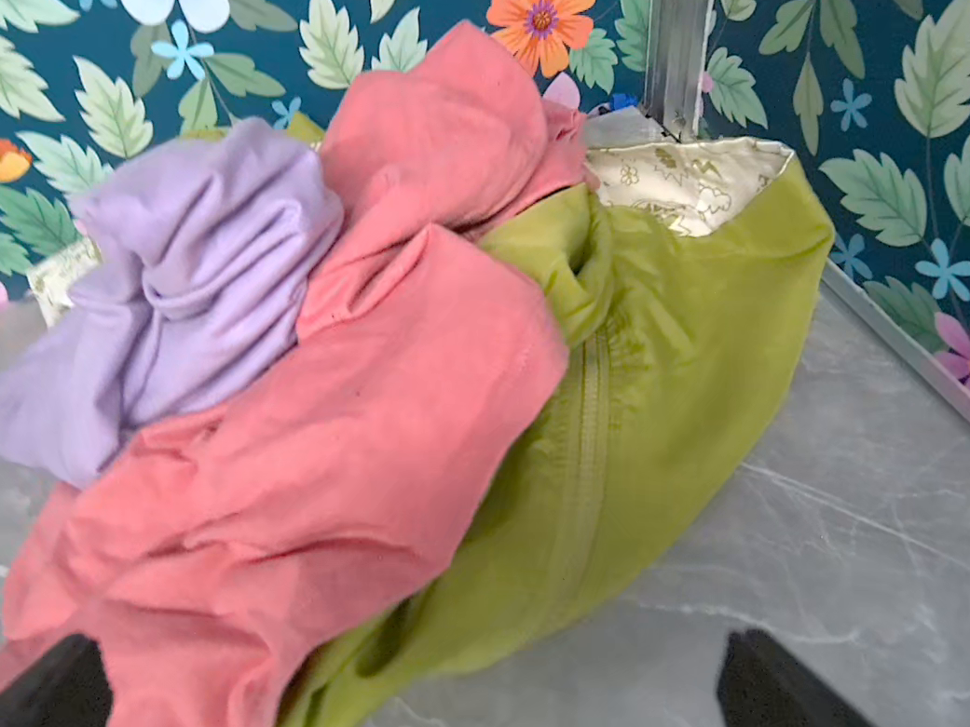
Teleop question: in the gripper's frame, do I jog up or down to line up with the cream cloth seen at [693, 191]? Down.
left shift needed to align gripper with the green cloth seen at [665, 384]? No.
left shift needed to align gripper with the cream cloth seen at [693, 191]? No.
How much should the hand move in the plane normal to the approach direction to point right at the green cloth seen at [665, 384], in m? 0.124 metres right, 0.077 metres down.
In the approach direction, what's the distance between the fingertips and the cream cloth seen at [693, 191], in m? Approx. 0.310 metres.
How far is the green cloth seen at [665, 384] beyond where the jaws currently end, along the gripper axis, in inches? Approx. 7.3 inches.
